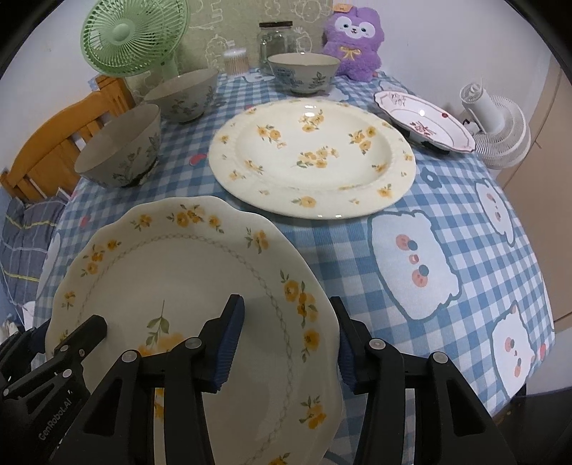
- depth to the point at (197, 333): 12.0 centimetres
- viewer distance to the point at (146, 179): 22.8 centimetres
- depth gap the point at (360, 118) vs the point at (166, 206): 8.1 centimetres
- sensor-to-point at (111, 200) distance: 21.6 centimetres
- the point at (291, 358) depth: 10.1 centimetres
